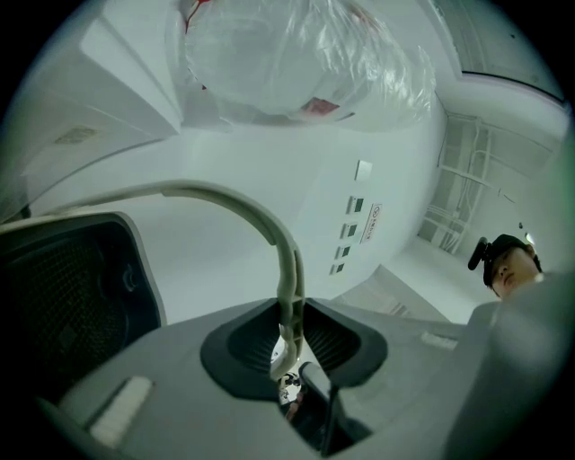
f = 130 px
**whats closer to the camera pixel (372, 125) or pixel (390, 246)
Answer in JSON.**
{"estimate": "pixel (372, 125)"}

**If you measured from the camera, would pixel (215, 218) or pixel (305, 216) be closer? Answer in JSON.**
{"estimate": "pixel (215, 218)"}

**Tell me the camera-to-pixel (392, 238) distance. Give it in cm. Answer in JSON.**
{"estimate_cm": 98.6}

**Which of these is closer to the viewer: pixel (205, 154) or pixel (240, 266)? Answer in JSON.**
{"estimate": "pixel (205, 154)"}

